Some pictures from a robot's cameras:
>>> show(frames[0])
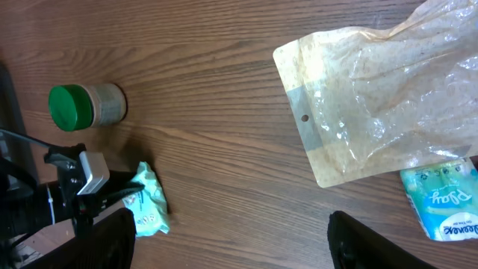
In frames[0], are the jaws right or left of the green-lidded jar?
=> Right.
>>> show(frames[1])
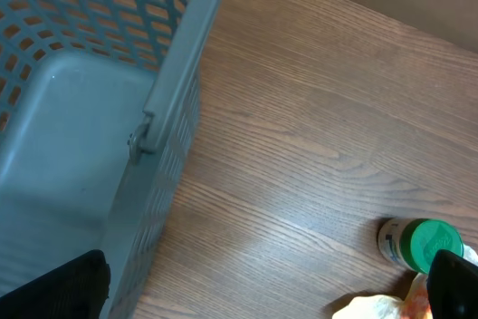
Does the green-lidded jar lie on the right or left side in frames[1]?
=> Right.
